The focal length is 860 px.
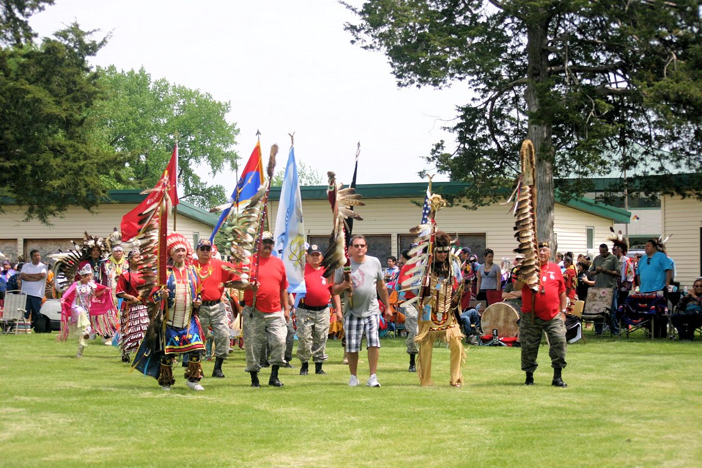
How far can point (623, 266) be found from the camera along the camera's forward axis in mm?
20844

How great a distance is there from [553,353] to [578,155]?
8488mm

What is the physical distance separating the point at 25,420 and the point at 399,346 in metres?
10.5

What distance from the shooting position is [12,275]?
79.5 feet

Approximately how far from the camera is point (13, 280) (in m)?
24.0

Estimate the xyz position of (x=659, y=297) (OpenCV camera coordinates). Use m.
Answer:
(6.49, 1.33, 18.17)

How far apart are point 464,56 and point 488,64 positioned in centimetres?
59

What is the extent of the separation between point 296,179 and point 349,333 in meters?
4.09

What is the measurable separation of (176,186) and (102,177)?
47.7m

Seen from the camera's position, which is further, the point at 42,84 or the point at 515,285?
the point at 42,84

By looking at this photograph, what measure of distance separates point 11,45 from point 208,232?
32.5 feet

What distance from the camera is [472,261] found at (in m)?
20.8

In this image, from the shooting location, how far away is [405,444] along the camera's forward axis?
24.4 ft

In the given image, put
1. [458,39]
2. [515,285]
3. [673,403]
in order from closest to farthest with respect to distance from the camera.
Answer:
[673,403] → [515,285] → [458,39]

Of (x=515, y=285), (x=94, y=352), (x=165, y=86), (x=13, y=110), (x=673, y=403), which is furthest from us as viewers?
(x=165, y=86)

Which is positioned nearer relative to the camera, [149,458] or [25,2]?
[149,458]

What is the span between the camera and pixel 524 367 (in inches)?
448

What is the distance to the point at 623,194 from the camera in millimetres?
22172

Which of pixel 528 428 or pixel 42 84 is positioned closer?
pixel 528 428

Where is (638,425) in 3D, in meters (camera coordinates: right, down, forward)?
(2.72, 1.81, 8.17)

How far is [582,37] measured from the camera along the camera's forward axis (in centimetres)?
2105

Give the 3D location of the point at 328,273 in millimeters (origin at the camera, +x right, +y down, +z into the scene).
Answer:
(-303, 526, 11547)

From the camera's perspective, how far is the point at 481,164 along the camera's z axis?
923 inches
